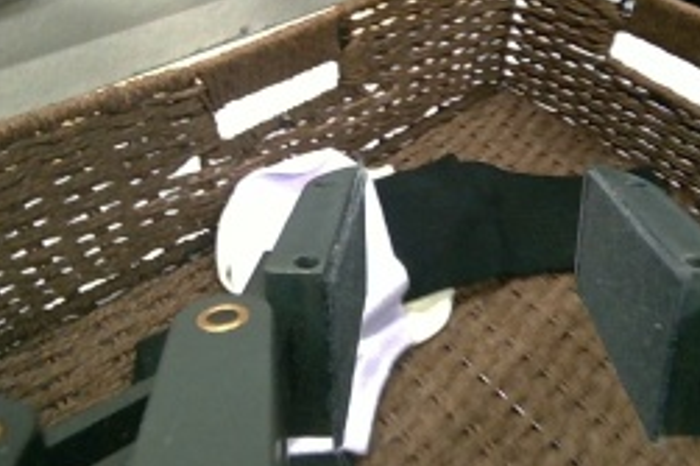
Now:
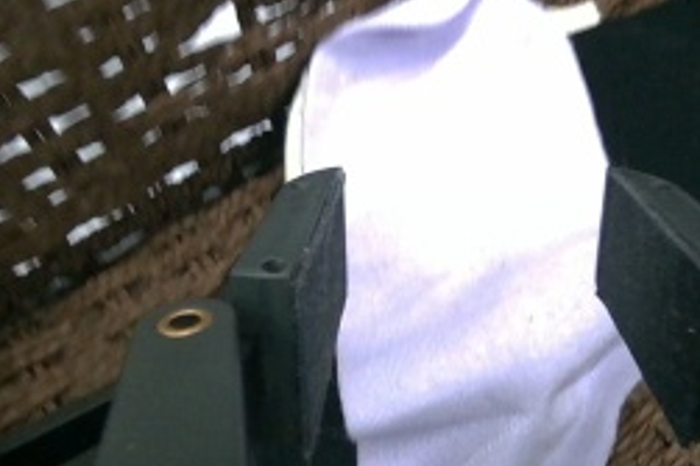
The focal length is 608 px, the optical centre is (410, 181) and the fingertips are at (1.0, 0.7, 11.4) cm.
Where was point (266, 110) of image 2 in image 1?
[208, 214]
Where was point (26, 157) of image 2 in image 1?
[83, 225]
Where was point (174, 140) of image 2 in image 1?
[156, 228]
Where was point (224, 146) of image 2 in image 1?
[180, 240]
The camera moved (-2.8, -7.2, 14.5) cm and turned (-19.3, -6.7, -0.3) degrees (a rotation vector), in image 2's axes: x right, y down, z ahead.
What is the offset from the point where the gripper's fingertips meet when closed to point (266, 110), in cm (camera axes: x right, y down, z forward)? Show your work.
Same point in image 1: (208, 214)
Lens distortion: small
With the camera's turn undone = (208, 214) rotated by (19.3, 6.7, 0.3) degrees = (279, 6)
Parallax in y = 6 - 110 = -104 px
Pixels from centre = 6 - 181 = -175 px
Depth = (focal length * move down - pixels from centre * move ahead) / parallax = (608 * (-7.2) - (-175) * 14.5) / (-104) = (-4377.6 - (-2537.5)) / (-104) = -1840.1 / (-104) = 17.7 cm
Right of the camera = (x - centre x) * depth / focal length = (266 - 410) * 17.7 / 608 = -4.2 cm
Down from the camera = (y - centre y) * depth / focal length = (110 - 181) * 17.7 / 608 = -2.1 cm
Offset = (right, down, depth) - fingertips = (-4.2, -2.1, 17.7) - (1.0, 0.7, 11.4) = (-5.2, -2.8, 6.3) cm
Between the fingers? no
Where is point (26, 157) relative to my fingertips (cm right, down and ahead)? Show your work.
Same point in image 1: (83, 225)
Lens distortion: small
With the camera's turn undone = (83, 225) rotated by (19.3, 6.7, 0.3) degrees = (161, 18)
Parallax in y = 18 - 157 = -139 px
Pixels from centre = 18 - 181 = -163 px
Depth = (focal length * move down - pixels from centre * move ahead) / parallax = (608 * (-7.2) - (-163) * 14.5) / (-139) = (-4377.6 - (-2363.5)) / (-139) = -2014.1 / (-139) = 14.5 cm
Right of the camera = (x - centre x) * depth / focal length = (26 - 410) * 14.5 / 608 = -9.2 cm
Down from the camera = (y - centre y) * depth / focal length = (157 - 181) * 14.5 / 608 = -0.6 cm
Offset = (right, down, depth) - fingertips = (-9.2, -0.6, 14.5) - (1.0, 0.7, 11.4) = (-10.2, -1.3, 3.1) cm
Between the fingers? no
